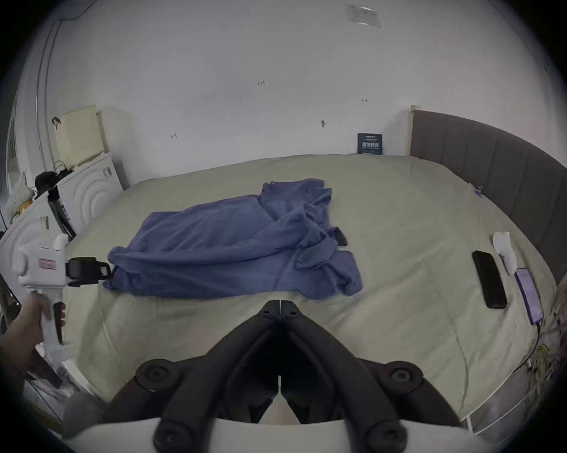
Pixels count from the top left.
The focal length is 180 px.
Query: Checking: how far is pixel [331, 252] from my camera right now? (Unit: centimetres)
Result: 29.6 centimetres
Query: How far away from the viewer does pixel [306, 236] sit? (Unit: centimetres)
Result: 32.7 centimetres
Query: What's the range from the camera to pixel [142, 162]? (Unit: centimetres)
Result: 104.3 centimetres
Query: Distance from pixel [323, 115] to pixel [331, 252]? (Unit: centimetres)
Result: 93.5 centimetres
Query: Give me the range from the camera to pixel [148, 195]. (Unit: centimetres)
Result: 73.8 centimetres
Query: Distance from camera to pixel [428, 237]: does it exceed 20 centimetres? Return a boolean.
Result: true
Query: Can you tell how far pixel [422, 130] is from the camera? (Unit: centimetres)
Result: 71.3 centimetres
